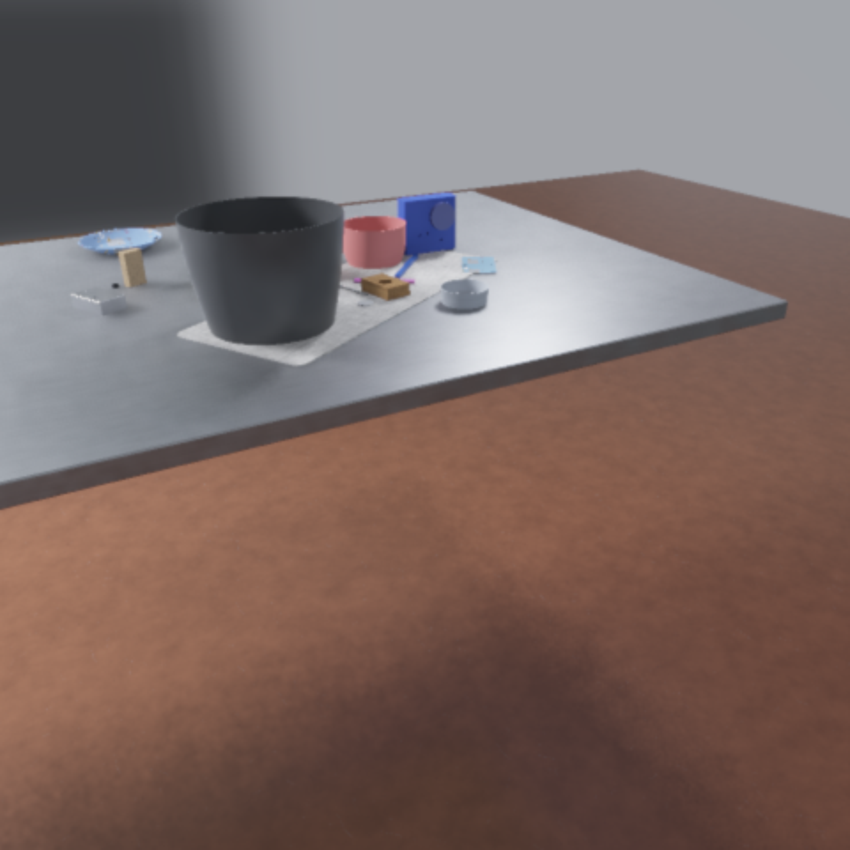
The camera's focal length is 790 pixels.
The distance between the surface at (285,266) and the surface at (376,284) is 226 millimeters.
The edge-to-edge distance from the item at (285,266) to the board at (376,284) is 78 millimeters.
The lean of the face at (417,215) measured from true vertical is 0°.
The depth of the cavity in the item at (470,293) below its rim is 18 millimeters.
